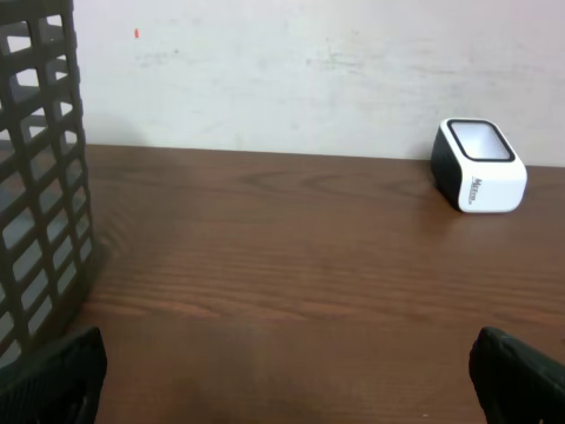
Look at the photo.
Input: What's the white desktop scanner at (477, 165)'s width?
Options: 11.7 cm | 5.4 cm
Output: 11.7 cm
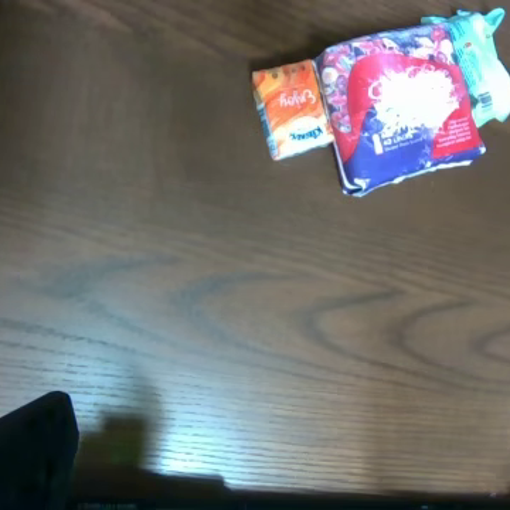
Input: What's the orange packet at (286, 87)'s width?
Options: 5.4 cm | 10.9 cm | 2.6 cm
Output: 5.4 cm
